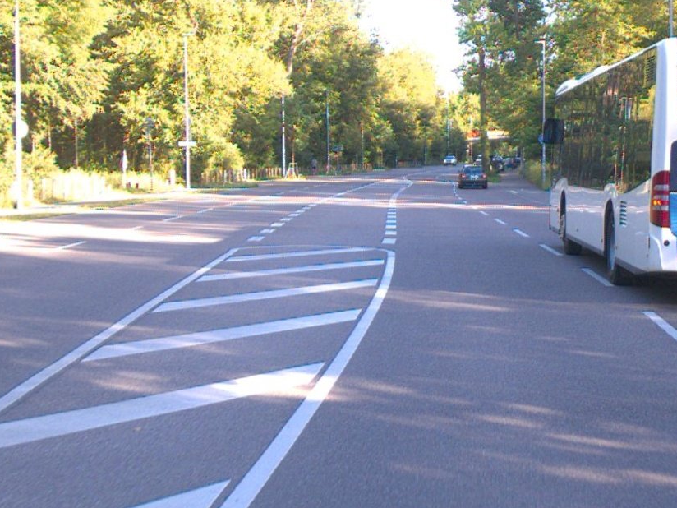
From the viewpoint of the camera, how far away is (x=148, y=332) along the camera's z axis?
39.5 ft

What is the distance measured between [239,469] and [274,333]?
17.5 feet

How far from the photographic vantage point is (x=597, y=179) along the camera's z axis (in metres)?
19.2

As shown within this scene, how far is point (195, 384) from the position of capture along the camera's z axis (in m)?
9.32

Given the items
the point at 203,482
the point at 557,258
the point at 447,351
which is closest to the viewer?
the point at 203,482

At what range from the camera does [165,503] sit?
242 inches

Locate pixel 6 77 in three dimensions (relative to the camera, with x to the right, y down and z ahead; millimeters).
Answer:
(-13106, -6720, 54108)

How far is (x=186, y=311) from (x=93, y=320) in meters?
1.01

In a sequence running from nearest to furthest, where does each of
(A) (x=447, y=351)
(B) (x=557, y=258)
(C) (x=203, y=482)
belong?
(C) (x=203, y=482) → (A) (x=447, y=351) → (B) (x=557, y=258)

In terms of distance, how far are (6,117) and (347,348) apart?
46.4 meters

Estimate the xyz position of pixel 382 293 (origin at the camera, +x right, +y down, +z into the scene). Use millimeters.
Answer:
(515, 442, 15452)

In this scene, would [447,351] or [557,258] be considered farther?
[557,258]

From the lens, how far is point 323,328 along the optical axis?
12463 mm

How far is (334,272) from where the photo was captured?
726 inches

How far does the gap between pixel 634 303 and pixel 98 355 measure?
6487 mm

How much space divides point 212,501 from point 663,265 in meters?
8.39

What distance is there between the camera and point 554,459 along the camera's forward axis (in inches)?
275

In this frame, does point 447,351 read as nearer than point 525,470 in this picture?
No

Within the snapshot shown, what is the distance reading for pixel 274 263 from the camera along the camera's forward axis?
1994 cm

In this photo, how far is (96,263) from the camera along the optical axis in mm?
19896

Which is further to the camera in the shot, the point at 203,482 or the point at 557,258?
the point at 557,258

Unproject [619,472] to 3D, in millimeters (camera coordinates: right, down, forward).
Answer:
(1420, 1053, 6675)

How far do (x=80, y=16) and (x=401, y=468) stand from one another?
47360 mm
